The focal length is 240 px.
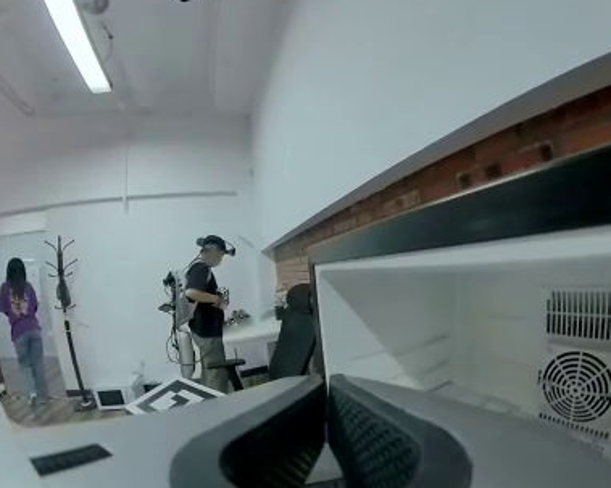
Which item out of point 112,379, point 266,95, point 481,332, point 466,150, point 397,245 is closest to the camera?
point 397,245

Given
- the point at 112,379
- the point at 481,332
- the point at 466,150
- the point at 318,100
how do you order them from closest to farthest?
the point at 481,332
the point at 466,150
the point at 318,100
the point at 112,379

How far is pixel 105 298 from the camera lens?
220.7cm

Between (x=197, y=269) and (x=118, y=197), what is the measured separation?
62.02 inches

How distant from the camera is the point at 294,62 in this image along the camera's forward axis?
116.7 cm

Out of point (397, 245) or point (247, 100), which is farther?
point (247, 100)

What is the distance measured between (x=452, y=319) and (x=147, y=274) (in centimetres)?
284.2

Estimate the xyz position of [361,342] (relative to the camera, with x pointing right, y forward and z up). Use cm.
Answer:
(6.4, 26.1, -11.3)

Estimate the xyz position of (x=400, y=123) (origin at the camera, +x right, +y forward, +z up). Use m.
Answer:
(0.209, 0.494, 0.275)

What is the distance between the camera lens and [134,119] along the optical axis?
246.4 centimetres

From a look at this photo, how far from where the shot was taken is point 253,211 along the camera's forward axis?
2.828 m

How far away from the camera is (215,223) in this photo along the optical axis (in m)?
2.681

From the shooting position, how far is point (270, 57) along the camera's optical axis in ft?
5.538

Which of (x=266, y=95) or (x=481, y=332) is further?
(x=266, y=95)

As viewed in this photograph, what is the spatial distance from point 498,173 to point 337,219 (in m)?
0.781

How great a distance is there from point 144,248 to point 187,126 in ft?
4.937

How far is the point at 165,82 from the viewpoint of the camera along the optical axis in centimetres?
222.5

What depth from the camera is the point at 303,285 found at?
55.85 inches

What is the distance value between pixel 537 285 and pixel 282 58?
1.760 m

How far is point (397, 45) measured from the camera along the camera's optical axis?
463mm

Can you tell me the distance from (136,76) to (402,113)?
9.510 ft

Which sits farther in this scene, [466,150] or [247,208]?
[247,208]

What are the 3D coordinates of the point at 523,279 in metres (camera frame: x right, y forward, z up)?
(0.241, 0.209, -0.037)
